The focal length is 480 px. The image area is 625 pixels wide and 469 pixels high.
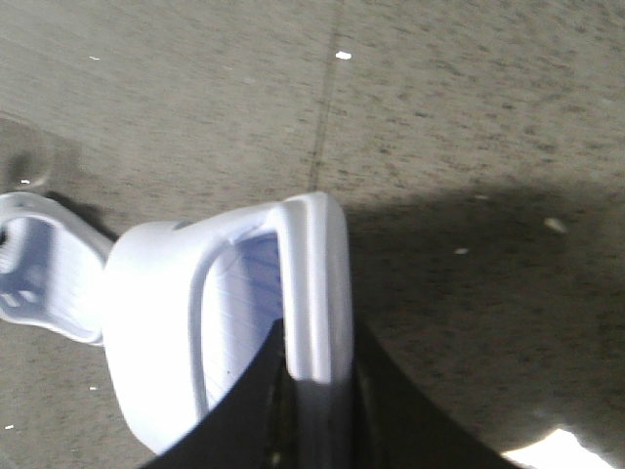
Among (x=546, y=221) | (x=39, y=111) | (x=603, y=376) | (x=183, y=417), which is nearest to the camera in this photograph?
(x=183, y=417)

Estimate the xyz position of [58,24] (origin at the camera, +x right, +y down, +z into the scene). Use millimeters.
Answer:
(-293, -231, 566)

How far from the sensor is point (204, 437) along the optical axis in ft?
0.224

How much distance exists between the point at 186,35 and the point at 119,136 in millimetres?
108

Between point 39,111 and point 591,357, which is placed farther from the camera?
point 39,111

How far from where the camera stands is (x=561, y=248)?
0.184 m

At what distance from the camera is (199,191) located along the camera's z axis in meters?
0.337

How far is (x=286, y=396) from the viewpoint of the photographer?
3.31 inches

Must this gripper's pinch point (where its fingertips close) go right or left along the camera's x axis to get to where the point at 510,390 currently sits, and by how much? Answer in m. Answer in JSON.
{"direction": "right", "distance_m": 0.074}

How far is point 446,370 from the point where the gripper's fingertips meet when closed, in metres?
0.106

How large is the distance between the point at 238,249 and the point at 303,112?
167mm

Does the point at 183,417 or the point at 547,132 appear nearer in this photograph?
the point at 183,417

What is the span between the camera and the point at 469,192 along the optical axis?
211 mm

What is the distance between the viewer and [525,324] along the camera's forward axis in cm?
18.6

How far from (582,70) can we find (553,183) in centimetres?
4.6

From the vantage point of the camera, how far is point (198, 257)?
11.9cm

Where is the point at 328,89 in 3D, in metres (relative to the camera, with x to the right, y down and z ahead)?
(0.011, -0.077, 0.276)

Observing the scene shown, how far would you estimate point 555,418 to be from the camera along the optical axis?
175 millimetres

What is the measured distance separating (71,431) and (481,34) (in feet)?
1.318

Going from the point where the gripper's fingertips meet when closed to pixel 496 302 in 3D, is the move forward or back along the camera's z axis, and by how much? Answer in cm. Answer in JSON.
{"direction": "forward", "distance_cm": 7.8}

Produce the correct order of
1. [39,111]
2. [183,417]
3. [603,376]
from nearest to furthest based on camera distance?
[183,417], [603,376], [39,111]

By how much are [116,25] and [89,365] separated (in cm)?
31.5

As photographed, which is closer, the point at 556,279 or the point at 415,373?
the point at 556,279

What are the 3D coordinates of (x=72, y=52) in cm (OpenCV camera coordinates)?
(-25.6, -18.5, 52.5)

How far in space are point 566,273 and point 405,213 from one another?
7.3cm

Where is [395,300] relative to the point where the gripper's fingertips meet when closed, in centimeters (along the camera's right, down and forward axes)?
(3.7, 0.4, 10.8)

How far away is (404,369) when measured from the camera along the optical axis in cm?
21.5
